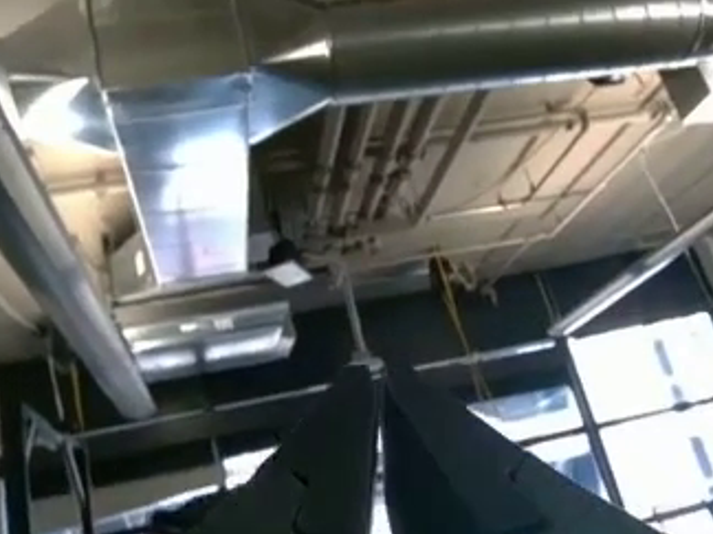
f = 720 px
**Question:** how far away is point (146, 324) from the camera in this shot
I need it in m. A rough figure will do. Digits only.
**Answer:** 4.11

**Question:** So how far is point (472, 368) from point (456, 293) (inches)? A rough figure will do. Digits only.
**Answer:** 23

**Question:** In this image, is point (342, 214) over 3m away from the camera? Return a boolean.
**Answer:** True

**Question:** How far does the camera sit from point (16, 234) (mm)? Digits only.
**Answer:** 2033

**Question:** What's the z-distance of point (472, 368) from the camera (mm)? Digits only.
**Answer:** 5273

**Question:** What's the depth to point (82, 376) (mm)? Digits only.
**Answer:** 5225

